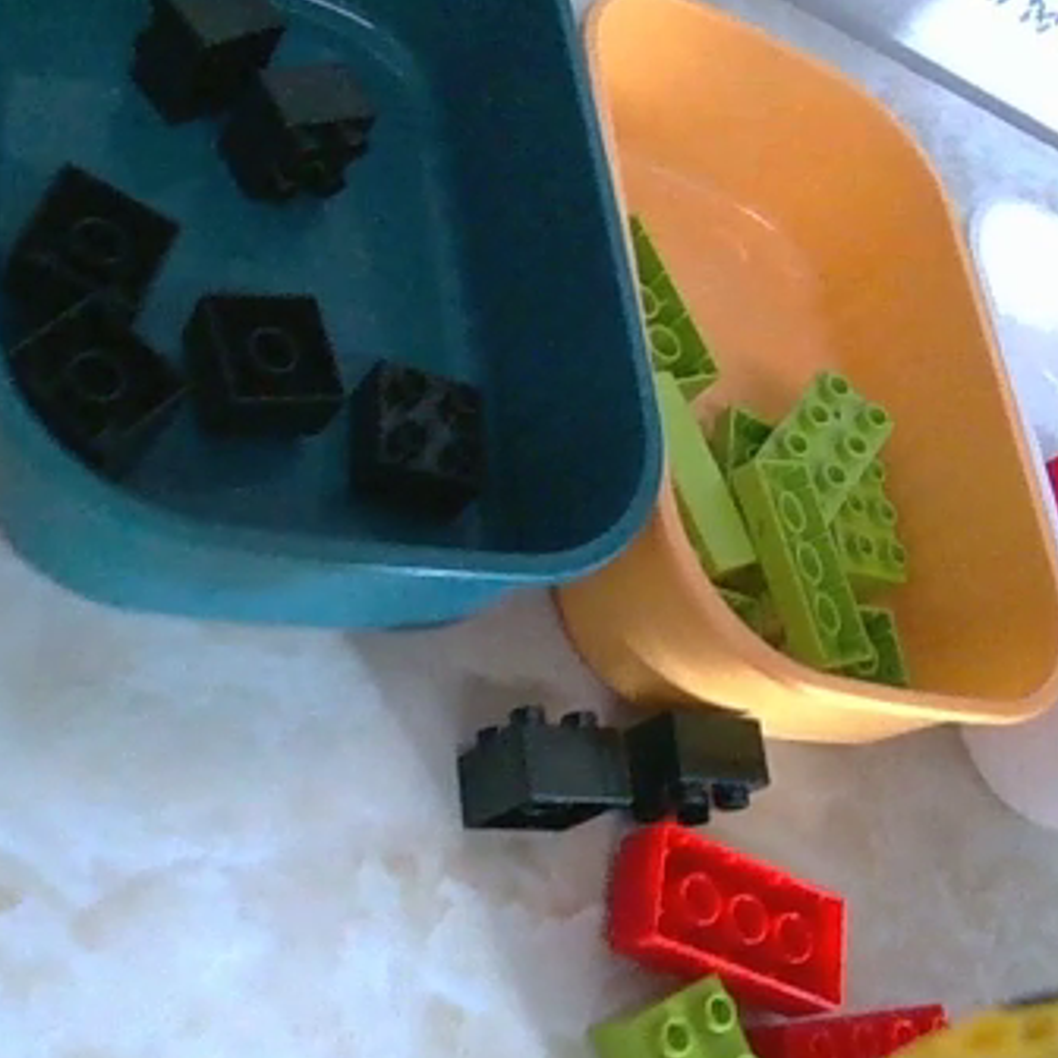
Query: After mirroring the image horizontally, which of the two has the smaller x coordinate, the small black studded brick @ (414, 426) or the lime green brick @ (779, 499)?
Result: the lime green brick
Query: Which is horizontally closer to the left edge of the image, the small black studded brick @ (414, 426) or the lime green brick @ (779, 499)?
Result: the small black studded brick
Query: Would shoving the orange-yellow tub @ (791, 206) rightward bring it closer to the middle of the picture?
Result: no
